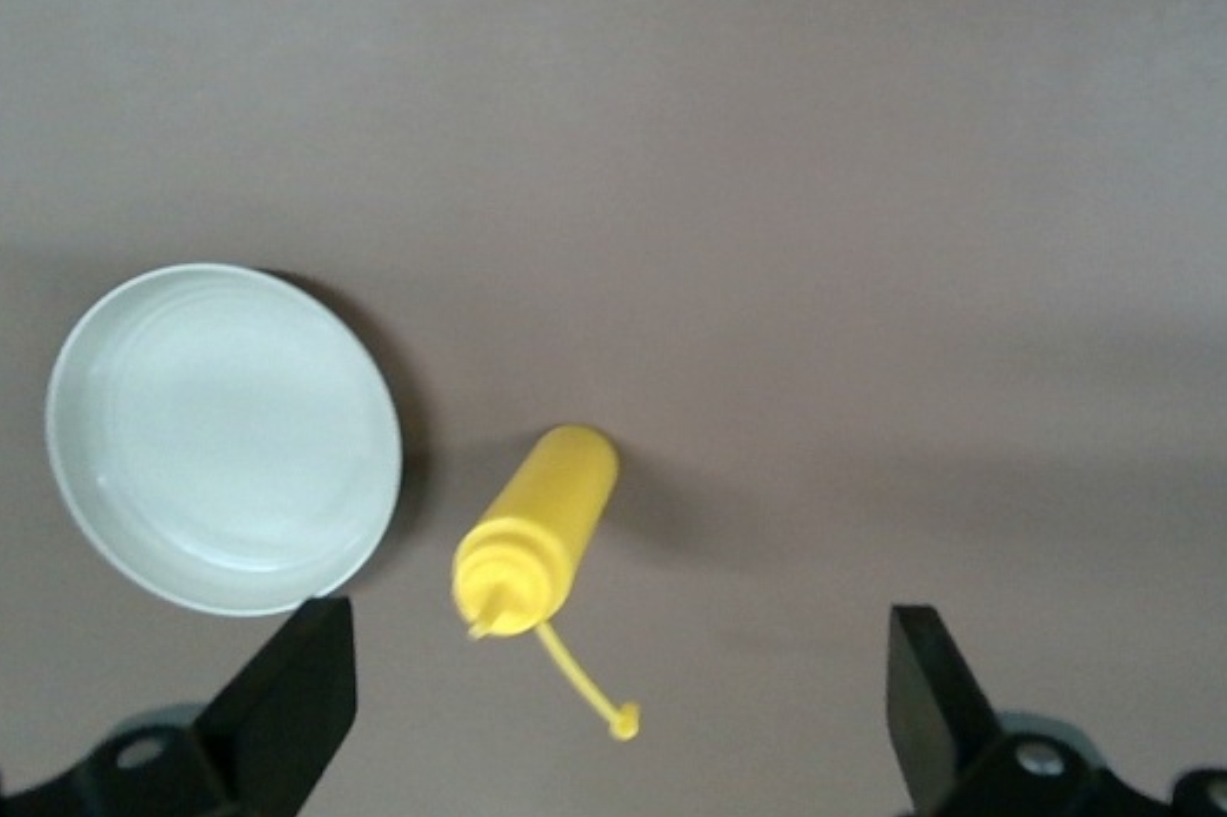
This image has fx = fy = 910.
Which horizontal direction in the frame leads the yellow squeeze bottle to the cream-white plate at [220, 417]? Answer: left
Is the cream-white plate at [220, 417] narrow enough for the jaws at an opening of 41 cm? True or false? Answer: true
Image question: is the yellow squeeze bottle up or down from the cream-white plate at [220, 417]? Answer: down
